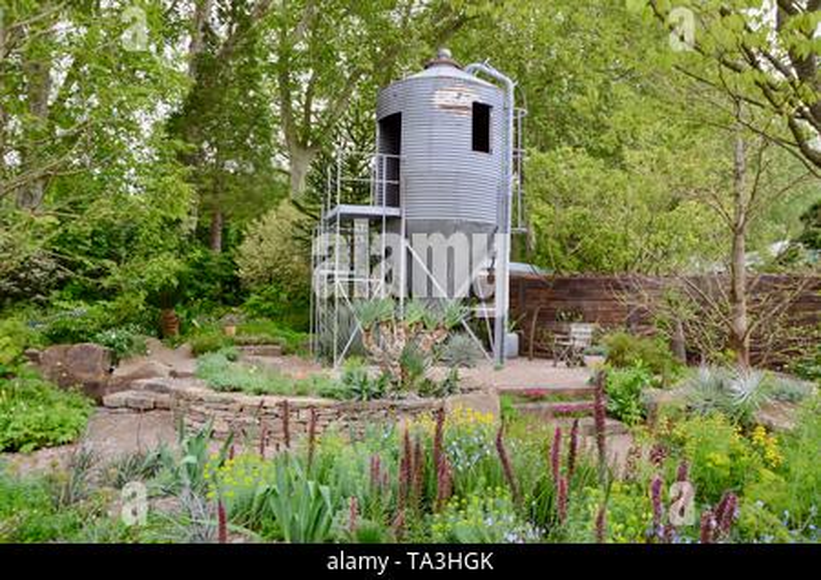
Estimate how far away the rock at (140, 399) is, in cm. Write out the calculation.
Opposite edges: (126, 401), (155, 401)
Real span ≈ 37.5 cm
Apparent span = 155 - 126 = 29 px
Focal length ≈ 680 px
Depth = focal length × real span / apparent span = 680 × 37.5 / 29 = 879.3 cm
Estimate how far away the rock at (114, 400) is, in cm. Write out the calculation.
Opposite edges: (102, 399), (128, 397)
Real span ≈ 33.1 cm
Apparent span = √((128 - 102)² + (399 - 397)²) = 26 px
Depth = focal length × real span / apparent span = 680 × 33.1 / 26 = 865.7 cm
